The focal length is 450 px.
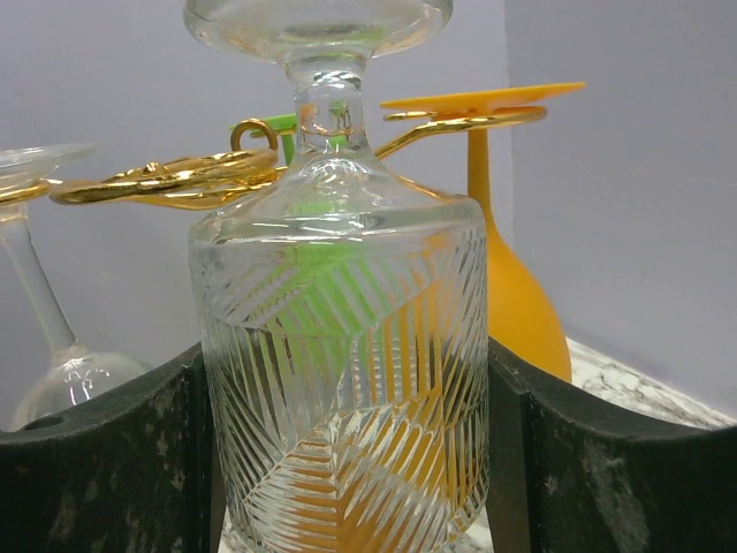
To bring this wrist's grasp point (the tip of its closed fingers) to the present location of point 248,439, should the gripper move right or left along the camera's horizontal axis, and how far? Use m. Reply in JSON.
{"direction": "left", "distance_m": 0.019}

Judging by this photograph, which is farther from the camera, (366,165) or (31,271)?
(31,271)

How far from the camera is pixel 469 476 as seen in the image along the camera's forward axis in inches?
3.87

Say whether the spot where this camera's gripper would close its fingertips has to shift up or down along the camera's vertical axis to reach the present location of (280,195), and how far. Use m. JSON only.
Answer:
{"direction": "up", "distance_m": 0.037}

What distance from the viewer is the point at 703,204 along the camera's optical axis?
433 mm

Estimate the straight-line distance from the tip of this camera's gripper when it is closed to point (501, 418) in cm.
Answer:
5.9

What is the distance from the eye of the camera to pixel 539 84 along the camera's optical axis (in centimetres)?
56.8

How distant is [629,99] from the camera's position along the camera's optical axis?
1.538ft

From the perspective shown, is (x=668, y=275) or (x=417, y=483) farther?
(x=668, y=275)

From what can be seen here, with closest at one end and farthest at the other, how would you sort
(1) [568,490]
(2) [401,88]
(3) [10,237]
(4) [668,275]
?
(1) [568,490]
(3) [10,237]
(4) [668,275]
(2) [401,88]

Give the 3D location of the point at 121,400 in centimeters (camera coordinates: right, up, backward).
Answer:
(-4.8, -2.3, -8.6)

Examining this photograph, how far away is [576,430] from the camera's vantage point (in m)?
0.07

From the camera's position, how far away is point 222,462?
0.340ft

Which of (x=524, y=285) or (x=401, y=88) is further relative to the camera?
(x=401, y=88)

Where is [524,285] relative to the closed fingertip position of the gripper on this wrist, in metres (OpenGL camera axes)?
(0.068, 0.017, -0.035)

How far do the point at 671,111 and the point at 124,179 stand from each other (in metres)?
0.50

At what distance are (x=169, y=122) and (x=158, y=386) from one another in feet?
1.43

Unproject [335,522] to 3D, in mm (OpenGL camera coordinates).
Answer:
(-7, -47, -86)

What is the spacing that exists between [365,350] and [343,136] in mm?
48

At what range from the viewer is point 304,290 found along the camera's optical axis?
8.2cm

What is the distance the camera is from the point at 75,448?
6.2 cm

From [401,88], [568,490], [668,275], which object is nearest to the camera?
[568,490]

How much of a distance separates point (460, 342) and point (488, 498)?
0.169ft

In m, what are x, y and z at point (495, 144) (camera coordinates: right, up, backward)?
(0.175, 0.191, -0.637)

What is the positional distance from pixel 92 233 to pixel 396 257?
0.47 m

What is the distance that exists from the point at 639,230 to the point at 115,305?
0.58 meters

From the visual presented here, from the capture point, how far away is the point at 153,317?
498 mm
